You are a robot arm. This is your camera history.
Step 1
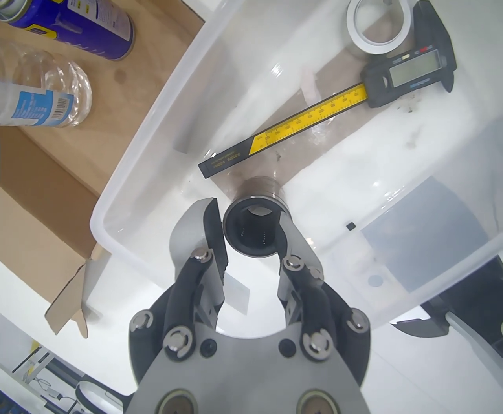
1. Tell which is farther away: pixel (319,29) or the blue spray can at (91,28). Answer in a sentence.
For pixel (319,29) versus the blue spray can at (91,28), the deeper object is pixel (319,29).
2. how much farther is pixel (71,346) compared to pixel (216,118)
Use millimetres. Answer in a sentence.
The range offset of pixel (71,346) beyond pixel (216,118) is 199 millimeters.
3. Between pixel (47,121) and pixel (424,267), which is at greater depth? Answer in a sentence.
Seen from the camera, of pixel (47,121) and pixel (424,267) the further one is pixel (47,121).
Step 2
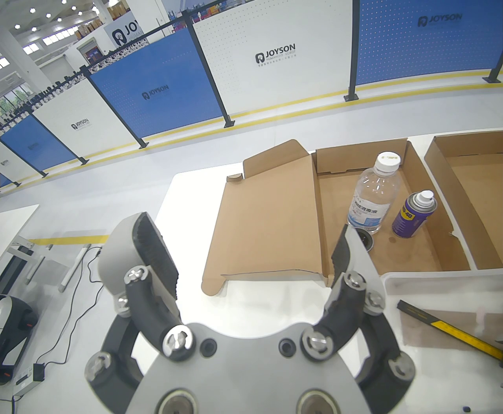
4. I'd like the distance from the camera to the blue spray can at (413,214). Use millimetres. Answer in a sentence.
The distance between the lens and the blue spray can at (413,214) is 303 millimeters.
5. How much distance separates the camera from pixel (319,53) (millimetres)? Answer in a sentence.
Pixel (319,53) lies at roughly 1791 millimeters from the camera.
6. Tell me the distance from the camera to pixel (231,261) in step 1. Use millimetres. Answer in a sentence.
Relative to the camera, pixel (231,261) in step 1 sits at a depth of 238 millimeters.
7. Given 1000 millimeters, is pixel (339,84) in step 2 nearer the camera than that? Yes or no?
No.
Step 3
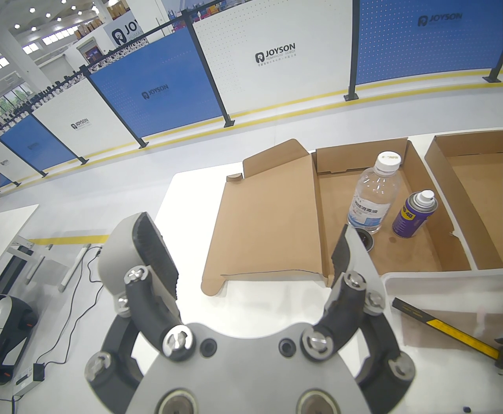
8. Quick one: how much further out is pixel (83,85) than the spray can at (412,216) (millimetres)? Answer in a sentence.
Measured from the camera, pixel (83,85) sits behind the spray can at (412,216) by 1929 millimeters.
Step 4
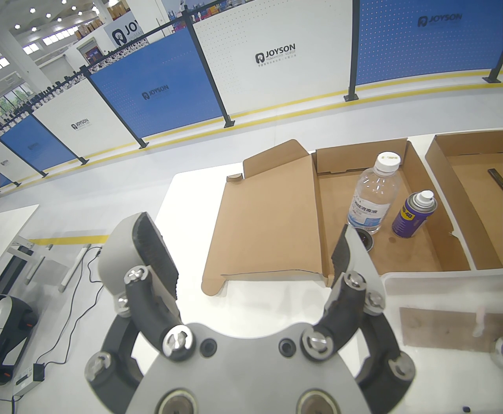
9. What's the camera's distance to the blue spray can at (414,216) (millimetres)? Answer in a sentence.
The blue spray can at (414,216) has a depth from the camera of 302 millimeters.
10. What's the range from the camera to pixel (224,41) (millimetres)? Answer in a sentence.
Pixel (224,41) has a depth from the camera of 1785 millimeters.
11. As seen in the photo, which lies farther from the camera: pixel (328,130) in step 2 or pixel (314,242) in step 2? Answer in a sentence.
Between pixel (328,130) in step 2 and pixel (314,242) in step 2, the greater distance from the camera belongs to pixel (328,130) in step 2.
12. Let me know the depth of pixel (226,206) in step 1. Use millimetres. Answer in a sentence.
The depth of pixel (226,206) in step 1 is 209 millimeters.
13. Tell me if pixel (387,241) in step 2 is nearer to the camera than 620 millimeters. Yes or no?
Yes.
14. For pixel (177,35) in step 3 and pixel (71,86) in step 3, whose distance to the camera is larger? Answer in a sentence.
Of pixel (177,35) in step 3 and pixel (71,86) in step 3, the one farther from the camera is pixel (71,86) in step 3.
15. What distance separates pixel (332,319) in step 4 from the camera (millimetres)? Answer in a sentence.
Looking through the camera, pixel (332,319) in step 4 is about 71 millimeters away.
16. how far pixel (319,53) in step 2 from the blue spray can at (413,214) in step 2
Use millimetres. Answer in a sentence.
From pixel (319,53) in step 2 to the blue spray can at (413,214) in step 2 it is 2245 millimeters.
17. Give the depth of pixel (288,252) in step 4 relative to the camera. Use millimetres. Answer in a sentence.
The distance from the camera to pixel (288,252) in step 4 is 365 millimeters.
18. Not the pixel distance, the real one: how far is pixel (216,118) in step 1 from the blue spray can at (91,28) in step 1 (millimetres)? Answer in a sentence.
The distance from pixel (216,118) in step 1 to the blue spray can at (91,28) in step 1 is 109 millimeters.
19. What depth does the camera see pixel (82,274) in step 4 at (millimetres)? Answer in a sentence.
As far as I can tell, pixel (82,274) in step 4 is 1589 millimeters from the camera.
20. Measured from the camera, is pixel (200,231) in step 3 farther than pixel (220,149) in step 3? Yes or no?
No.
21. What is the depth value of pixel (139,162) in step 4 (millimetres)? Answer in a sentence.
The depth at pixel (139,162) in step 4 is 2599 millimeters.
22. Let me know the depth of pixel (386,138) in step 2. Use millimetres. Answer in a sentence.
Looking through the camera, pixel (386,138) in step 2 is about 1568 millimeters away.
